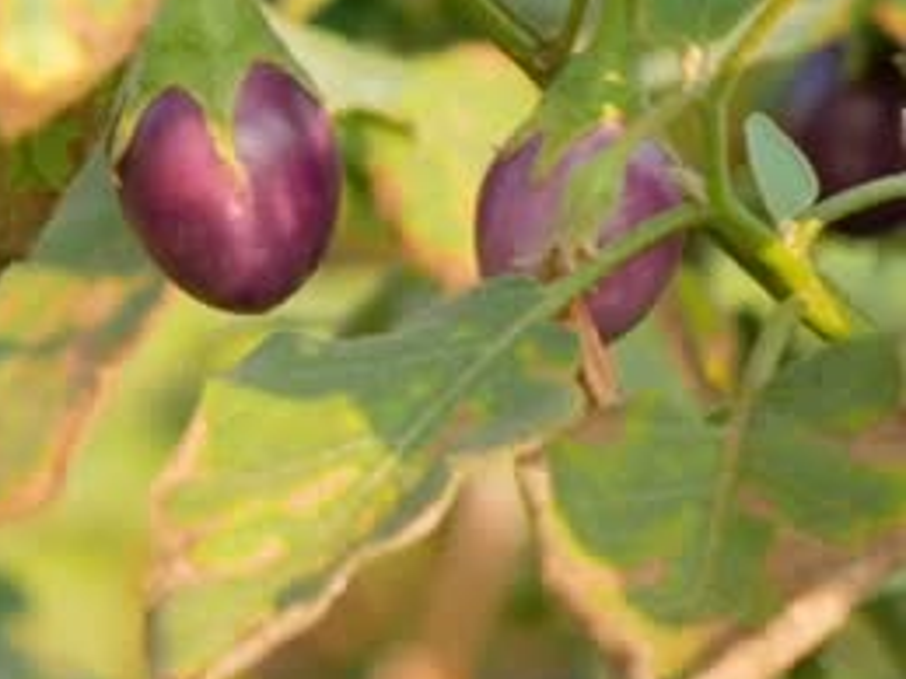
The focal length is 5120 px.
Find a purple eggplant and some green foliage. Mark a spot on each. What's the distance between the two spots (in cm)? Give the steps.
Purple eggplant: at (236, 194), depth ≈ 104.9 cm
Green foliage: at (337, 467), depth ≈ 102.9 cm
Difference across the image ≈ 5.8 cm
Depth difference = 104.9 - 102.9 = 2.0 cm
Straight-line distance = √(difference across the image² + depth difference²) = √(5.8² + 2.0²) = 6.1 cm
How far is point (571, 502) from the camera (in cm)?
101.1
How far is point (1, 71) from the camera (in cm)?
92.3
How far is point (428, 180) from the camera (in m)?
1.437
